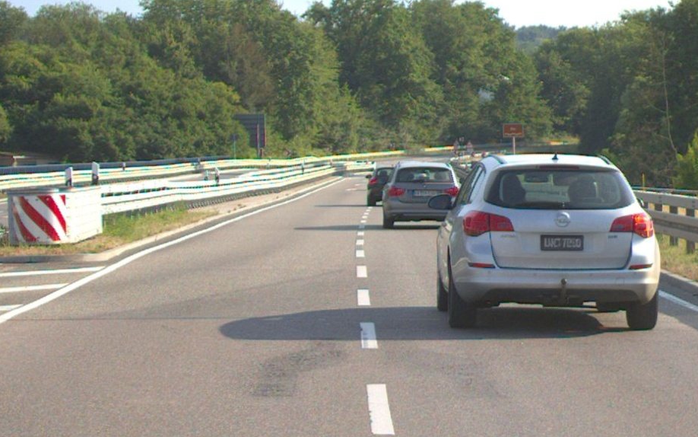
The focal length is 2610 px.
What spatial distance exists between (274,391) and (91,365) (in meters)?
2.45

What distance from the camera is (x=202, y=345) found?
20.3m

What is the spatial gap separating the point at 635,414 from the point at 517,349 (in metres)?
4.84

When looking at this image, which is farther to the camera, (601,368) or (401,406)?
(601,368)

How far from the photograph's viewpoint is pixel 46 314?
24648mm

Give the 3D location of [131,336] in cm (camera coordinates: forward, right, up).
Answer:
(2117, -176, -95)

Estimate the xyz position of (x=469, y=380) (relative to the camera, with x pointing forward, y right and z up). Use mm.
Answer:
(17486, 810, -1077)

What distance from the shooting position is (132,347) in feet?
66.5

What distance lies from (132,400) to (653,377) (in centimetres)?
385

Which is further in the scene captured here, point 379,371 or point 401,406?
point 379,371

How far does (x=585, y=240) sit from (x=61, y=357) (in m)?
4.25

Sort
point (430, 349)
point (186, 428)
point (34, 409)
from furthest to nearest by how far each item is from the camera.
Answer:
point (430, 349), point (34, 409), point (186, 428)

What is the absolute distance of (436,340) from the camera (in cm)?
2112

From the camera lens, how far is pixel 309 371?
18066 millimetres

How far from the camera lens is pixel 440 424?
14.7 meters

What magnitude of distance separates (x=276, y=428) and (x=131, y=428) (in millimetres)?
798

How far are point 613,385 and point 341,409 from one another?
96.5 inches

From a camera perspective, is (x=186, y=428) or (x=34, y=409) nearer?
(x=186, y=428)

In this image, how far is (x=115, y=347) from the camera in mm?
20267

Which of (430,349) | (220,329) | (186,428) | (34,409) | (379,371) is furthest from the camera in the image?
(220,329)

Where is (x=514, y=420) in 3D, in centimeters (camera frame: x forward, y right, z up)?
(1512, 96, -116)

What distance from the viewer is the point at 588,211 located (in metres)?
20.6

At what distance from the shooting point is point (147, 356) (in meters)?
19.4
